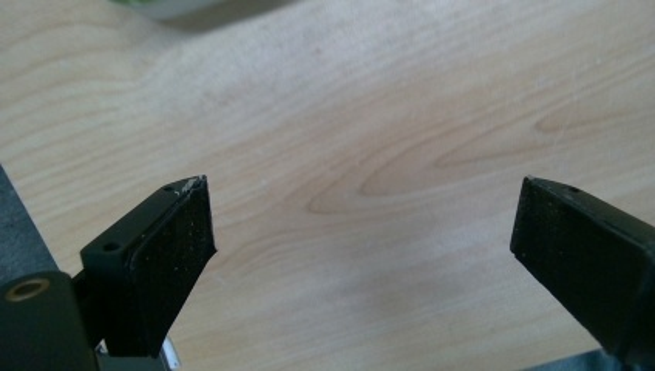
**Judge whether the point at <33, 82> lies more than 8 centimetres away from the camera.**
Yes.

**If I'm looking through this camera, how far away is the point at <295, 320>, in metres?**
0.186 metres.

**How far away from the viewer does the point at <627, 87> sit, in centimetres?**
15.5 centimetres.

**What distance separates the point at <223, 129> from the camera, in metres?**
0.167 metres.

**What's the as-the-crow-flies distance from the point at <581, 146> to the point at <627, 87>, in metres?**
0.032 metres.

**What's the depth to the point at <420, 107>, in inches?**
6.4 inches.

